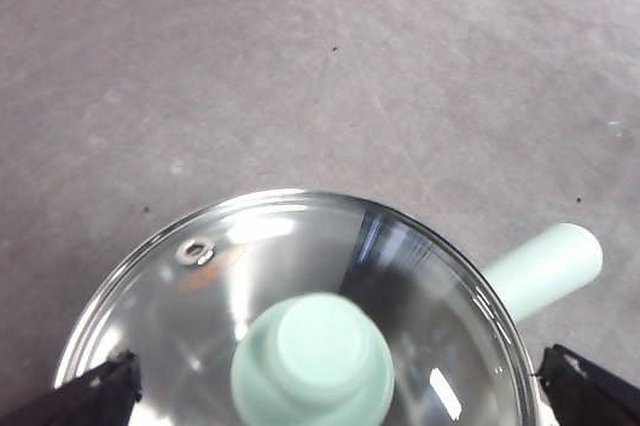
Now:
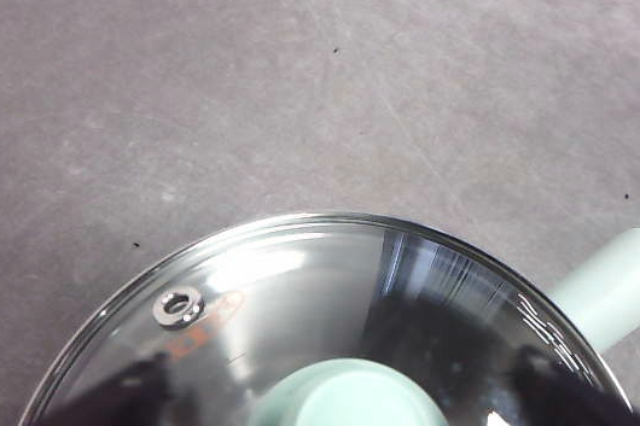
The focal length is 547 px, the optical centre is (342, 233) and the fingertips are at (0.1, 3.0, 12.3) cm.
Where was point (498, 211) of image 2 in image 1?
[464, 204]
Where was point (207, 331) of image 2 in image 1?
[215, 272]
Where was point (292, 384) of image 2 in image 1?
[278, 306]
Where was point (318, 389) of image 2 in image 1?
[298, 306]
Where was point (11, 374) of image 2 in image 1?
[33, 312]
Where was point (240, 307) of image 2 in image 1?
[242, 257]
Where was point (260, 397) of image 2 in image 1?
[252, 323]
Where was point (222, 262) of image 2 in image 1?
[232, 221]
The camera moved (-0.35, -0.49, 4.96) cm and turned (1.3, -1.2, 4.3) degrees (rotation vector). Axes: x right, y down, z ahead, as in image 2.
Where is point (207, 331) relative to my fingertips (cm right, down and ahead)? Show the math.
Same point in image 1: (215, 272)
Lens distortion: small
With the camera's turn undone = (215, 272) rotated by (-1.3, 1.2, -4.3) degrees = (230, 293)
Disparity in y = 293 - 331 = -38 px
Pixels from centre = 293 - 233 = 60 px
Depth = (focal length · move down - pixels from centre · move ahead) / disparity = (547 · (-0.49) - 60 · 4.96) / (-38) = (-268.03 - 297.6) / (-38) = -565.63 / (-38) = 14.9 cm
Right of the camera = (x - centre x) · depth / focal length = (207 - 342) · 14.9 / 547 = -3.7 cm
Down from the camera = (y - centre y) · depth / focal length = (331 - 233) · 14.9 / 547 = 2.7 cm
From the fingertips = (right, down, depth) - fingertips = (-3.7, 2.7, 14.9) - (0.1, 3.0, 12.3) = (-3.8, -0.3, 2.6) cm
Between the fingers? no
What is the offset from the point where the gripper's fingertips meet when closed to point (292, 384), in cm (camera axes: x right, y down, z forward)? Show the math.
Same point in image 1: (278, 306)
Lens distortion: small
With the camera's turn undone = (278, 306) rotated by (-1.3, 1.2, -4.3) degrees = (296, 323)
Disparity in y = 323 - 384 = -61 px
Pixels from centre = 323 - 233 = 90 px
Depth = (focal length · move down - pixels from centre · move ahead) / disparity = (547 · (-0.49) - 90 · 4.96) / (-61) = (-268.03 - 446.4) / (-61) = -714.43 / (-61) = 11.7 cm
Right of the camera = (x - centre x) · depth / focal length = (292 - 342) · 11.7 / 547 = -1.1 cm
Down from the camera = (y - centre y) · depth / focal length = (384 - 233) · 11.7 / 547 = 3.2 cm
From the fingertips = (right, down, depth) - fingertips = (-1.1, 3.2, 11.7) - (0.1, 3.0, 12.3) = (-1.2, 0.2, -0.6) cm
Between the fingers? yes
